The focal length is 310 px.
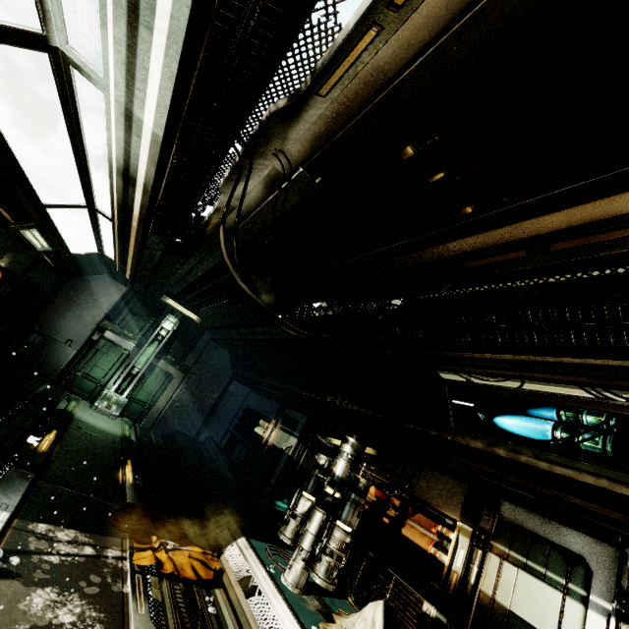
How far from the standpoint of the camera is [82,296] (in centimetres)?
1112

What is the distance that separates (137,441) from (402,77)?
11329 millimetres

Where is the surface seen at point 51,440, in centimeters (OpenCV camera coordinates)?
(-535, 257, 639)

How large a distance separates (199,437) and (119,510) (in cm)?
811

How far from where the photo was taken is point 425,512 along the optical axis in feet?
18.3

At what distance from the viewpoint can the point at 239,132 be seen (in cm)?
275

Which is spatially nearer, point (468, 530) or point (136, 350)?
point (468, 530)

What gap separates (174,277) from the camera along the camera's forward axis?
386 inches

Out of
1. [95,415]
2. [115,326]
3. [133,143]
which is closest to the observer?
[133,143]

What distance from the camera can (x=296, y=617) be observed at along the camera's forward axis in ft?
13.7

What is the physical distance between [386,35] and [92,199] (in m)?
5.18

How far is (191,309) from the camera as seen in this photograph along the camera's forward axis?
42.8 feet

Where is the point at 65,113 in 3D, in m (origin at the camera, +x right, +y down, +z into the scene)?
(-2.52, -2.03, 3.18)

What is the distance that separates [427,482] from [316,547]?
226 centimetres

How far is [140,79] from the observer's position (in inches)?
91.9

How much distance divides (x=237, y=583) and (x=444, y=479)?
3774mm

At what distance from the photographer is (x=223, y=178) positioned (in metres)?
3.69

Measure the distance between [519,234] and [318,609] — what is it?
564 cm

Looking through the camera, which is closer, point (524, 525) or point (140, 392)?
point (524, 525)

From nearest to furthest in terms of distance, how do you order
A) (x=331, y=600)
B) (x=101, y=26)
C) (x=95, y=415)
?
(x=101, y=26) → (x=331, y=600) → (x=95, y=415)

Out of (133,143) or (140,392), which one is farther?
(140,392)

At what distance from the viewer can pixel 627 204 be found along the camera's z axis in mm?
2100

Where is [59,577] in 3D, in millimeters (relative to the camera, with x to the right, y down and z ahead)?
(-2743, 2828, 3383)
